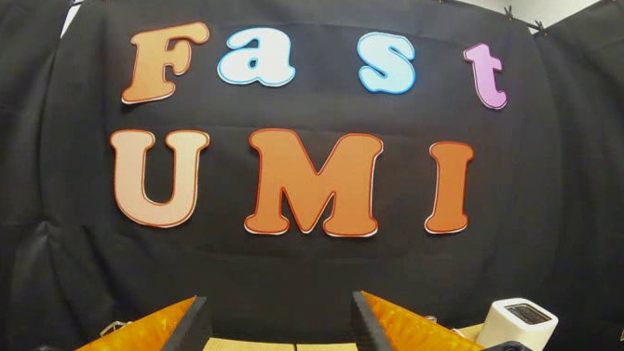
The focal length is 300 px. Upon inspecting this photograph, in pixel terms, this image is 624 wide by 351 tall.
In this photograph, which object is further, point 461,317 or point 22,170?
point 461,317

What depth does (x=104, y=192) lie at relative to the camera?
2.386ft

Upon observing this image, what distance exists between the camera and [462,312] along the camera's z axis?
77.2 centimetres

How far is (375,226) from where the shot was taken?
2.577ft

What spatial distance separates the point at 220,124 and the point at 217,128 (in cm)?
1.4

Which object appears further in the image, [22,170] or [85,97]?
[85,97]

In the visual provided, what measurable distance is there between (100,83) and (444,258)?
1.251 m

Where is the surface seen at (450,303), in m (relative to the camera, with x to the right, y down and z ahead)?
(0.445, 0.449, 0.780)

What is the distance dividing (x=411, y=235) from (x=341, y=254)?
0.677 feet

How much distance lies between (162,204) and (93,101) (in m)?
0.466

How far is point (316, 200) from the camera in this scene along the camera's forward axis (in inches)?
30.20

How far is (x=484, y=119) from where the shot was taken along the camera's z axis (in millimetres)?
795

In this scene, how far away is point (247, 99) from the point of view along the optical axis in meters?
0.761

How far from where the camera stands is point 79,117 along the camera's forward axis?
0.715 metres

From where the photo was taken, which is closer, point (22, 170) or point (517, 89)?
point (22, 170)

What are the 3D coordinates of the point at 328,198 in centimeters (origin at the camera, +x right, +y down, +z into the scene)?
(4.3, 6.9, 77.1)

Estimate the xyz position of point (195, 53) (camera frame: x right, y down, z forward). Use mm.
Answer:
(-339, -415, 768)

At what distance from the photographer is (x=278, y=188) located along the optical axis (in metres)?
0.757

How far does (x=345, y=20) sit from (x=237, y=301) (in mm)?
1018

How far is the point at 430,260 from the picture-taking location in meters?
0.795

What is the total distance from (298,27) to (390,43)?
0.935 ft
